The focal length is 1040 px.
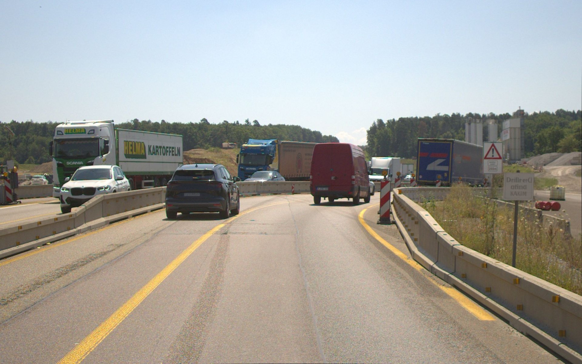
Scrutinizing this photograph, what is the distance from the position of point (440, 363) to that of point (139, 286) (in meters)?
5.79

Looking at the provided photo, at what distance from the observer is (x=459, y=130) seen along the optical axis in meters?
72.7

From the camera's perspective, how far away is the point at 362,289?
13.0 m

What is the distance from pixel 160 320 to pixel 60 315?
1.15m

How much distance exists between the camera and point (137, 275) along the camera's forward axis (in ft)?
46.5

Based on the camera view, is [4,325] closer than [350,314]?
Yes

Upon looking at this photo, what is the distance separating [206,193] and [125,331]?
19545 mm

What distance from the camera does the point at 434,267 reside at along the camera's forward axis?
1578 cm

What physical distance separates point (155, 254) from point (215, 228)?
24.9ft

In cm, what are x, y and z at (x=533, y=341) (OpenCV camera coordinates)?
(217, 143, 921)

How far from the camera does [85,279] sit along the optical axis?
13842 mm

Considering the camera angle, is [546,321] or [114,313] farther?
[114,313]

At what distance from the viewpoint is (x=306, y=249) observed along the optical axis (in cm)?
1875

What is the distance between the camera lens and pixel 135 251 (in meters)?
18.4

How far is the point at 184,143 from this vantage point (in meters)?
61.7

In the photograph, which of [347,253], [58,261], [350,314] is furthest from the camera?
[347,253]

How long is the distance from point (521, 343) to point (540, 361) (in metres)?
0.88

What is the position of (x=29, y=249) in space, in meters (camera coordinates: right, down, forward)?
(-4.57, 1.24, 18.25)

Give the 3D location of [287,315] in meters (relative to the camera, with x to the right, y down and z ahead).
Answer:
(-0.02, 1.37, 10.52)

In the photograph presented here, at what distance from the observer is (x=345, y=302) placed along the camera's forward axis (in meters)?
11.6

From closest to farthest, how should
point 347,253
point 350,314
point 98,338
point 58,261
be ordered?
1. point 98,338
2. point 350,314
3. point 58,261
4. point 347,253

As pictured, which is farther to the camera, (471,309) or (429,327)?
(471,309)

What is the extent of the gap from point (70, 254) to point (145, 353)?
9875 millimetres
